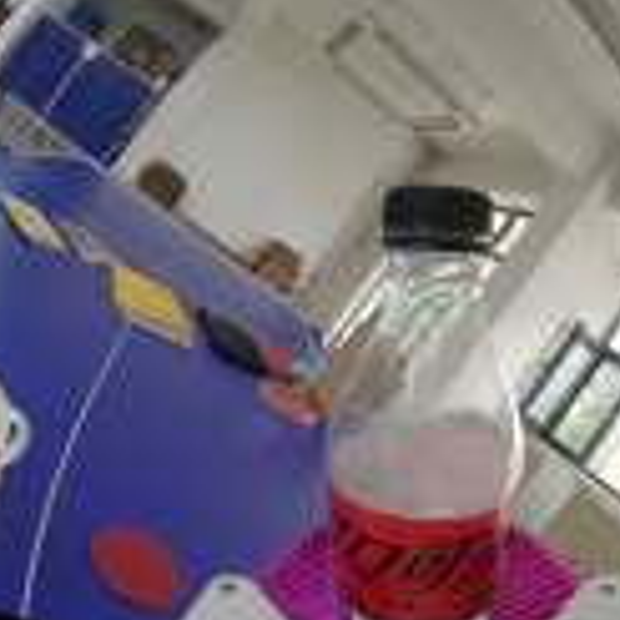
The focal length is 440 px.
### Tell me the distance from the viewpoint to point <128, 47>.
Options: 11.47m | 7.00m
7.00m

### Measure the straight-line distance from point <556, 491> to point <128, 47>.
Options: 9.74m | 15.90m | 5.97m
9.74m

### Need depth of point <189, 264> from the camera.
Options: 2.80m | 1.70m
1.70m

